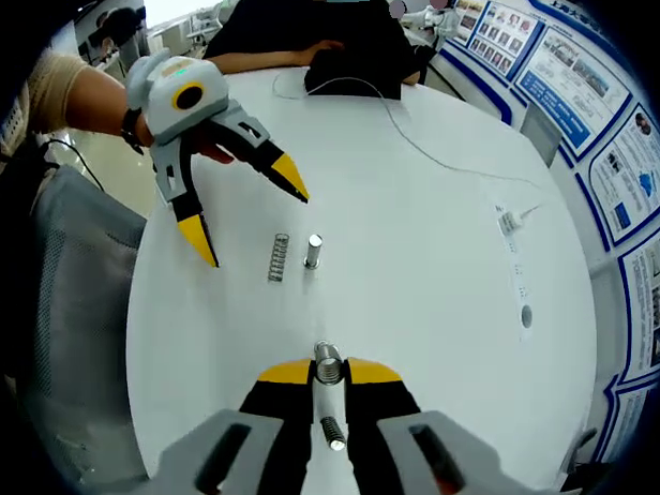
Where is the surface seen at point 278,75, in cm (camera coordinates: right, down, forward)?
(-12.9, -43.1, 43.5)

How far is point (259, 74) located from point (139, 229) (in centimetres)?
47.2

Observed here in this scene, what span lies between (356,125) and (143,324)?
0.449 metres

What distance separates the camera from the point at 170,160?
152 millimetres

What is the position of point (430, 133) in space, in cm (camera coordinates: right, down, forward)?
(21.3, -24.5, 40.6)

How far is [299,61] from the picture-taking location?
450mm

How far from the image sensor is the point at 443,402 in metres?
0.201

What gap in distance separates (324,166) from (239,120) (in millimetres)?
157

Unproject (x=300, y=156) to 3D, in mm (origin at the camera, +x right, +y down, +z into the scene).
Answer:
(-44, -134, 315)

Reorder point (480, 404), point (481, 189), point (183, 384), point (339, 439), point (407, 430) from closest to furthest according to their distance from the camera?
point (407, 430) → point (339, 439) → point (183, 384) → point (480, 404) → point (481, 189)

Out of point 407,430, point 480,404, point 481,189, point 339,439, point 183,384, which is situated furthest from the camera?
point 481,189

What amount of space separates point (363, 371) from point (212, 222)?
24.5 cm

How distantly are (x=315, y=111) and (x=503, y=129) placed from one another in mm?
704

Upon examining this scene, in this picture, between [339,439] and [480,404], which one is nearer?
[339,439]

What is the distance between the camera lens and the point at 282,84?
415mm

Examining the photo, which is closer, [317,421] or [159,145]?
[159,145]

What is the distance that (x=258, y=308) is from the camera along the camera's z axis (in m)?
0.222

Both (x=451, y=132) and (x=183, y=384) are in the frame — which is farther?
(x=451, y=132)

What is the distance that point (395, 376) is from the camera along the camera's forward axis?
0.080m

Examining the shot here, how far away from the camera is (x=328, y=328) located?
0.735 feet

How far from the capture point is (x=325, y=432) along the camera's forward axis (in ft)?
0.516

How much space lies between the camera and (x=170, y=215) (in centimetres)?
24.7

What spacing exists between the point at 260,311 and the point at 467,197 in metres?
0.372
